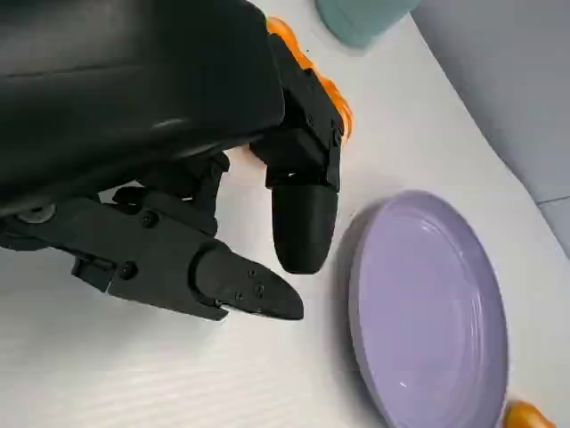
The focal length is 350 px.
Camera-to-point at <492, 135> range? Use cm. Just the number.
50.0
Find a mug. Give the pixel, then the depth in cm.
<361, 19>, 28.7 cm
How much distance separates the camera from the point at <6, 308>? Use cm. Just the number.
13.9
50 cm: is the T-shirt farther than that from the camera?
not in the image
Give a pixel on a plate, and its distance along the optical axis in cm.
<427, 303>, 29.1 cm
